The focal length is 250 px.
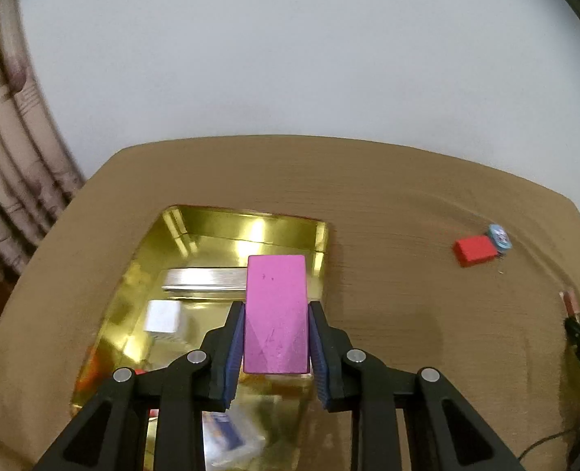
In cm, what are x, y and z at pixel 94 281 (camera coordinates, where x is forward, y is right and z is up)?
(23.7, -24.1, -5.5)

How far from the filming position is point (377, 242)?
26.6 cm

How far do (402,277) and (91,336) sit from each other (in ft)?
1.097

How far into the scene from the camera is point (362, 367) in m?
0.071

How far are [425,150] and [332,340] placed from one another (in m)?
0.457

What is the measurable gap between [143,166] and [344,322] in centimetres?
44.2

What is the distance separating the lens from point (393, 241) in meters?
0.266

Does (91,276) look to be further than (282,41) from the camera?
No

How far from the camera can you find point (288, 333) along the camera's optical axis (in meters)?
0.104

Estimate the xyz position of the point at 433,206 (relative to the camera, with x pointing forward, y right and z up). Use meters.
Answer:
(0.303, 0.198, 0.041)

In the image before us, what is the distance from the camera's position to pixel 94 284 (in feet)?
0.768

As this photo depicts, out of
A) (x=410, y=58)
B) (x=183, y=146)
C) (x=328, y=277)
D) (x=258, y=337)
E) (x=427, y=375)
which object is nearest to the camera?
(x=427, y=375)

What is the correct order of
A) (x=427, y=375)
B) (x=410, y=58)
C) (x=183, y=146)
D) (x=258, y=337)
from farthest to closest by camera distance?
(x=183, y=146), (x=410, y=58), (x=258, y=337), (x=427, y=375)

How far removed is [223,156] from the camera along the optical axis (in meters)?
0.406

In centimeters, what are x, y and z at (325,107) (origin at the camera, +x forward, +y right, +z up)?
(40.0, 6.4, 22.6)

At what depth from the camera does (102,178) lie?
0.402 metres

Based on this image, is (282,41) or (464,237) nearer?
(464,237)

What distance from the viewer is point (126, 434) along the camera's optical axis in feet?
0.129

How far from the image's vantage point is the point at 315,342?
9.0cm

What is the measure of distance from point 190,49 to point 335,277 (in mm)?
446

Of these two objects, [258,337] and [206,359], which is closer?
[206,359]

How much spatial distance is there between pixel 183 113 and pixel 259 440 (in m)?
0.537

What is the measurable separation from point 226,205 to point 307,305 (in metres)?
0.232
